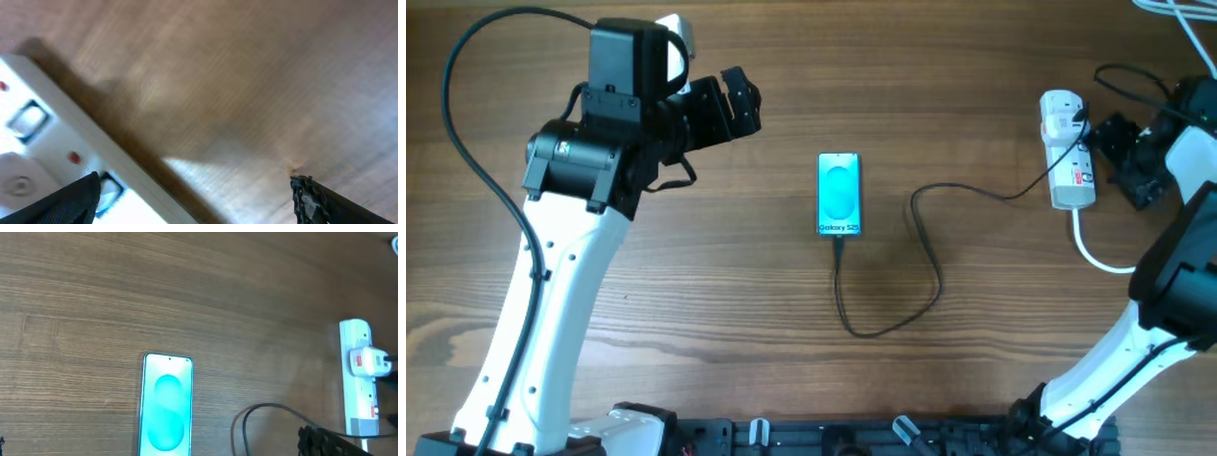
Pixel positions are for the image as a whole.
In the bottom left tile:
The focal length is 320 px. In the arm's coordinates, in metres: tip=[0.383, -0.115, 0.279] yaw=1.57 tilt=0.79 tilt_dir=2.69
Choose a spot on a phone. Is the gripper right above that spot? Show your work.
Phone: pixel (165, 412)
Where the gripper would land: (47, 415)
Offset right in the picture ≈ 0.142 m
Offset up in the picture ≈ 0.003 m
Picture right, in the arm's axes = (cos(yaw), sin(yaw)) = (cos(1.57), sin(1.57)) = (0.001, 1.000)
Picture up, in the arm's axes = (-sin(yaw), cos(yaw)) = (-1.000, 0.001)
Move = offset right × picture right + offset up × picture up = 0.142 × (0.001, 1.000) + 0.003 × (-1.000, 0.001) = (-0.003, 0.142) m
Target = tip + move = (0.383, -0.115) + (-0.003, 0.142) = (0.380, 0.027) m
Distance to move = √((-0.003)² + 0.142²) = 0.142 m
Lined up (within 0.02 m)? 0.142 ≥ 0.02, so no
